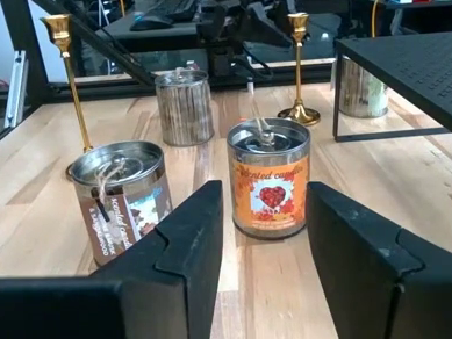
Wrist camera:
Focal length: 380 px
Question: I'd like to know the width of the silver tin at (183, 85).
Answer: Approx. 0.071 m.

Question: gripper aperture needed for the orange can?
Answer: Approx. 0.070 m.

